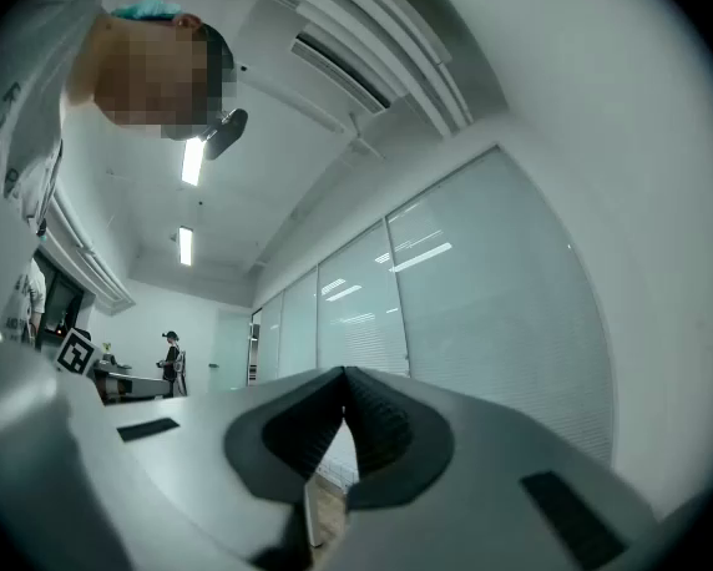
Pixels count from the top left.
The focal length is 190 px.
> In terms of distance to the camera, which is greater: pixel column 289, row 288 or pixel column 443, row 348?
Pixel column 289, row 288
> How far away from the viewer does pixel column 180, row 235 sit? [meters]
Around 2.14 meters
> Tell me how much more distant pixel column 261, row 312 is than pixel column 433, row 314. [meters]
Around 2.74 meters
